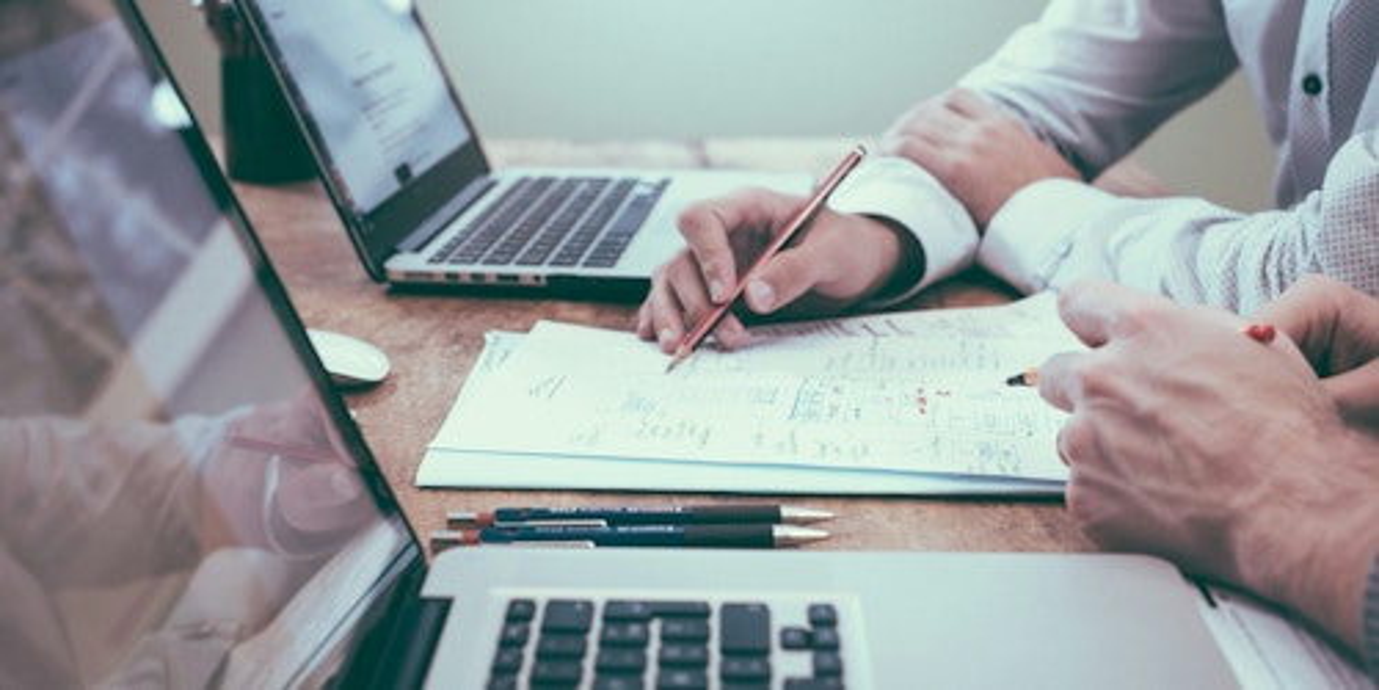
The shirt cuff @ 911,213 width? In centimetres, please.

Probably around 6.7 cm.

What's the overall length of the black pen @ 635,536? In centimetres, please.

14.3 cm.

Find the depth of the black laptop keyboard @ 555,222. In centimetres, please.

89.6 cm, roughly.

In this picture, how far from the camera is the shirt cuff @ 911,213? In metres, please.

It's roughly 0.822 m from the lens.

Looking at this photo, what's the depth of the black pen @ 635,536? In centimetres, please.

Estimated at 57.2 cm.

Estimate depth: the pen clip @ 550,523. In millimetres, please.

Estimated at 587 mm.

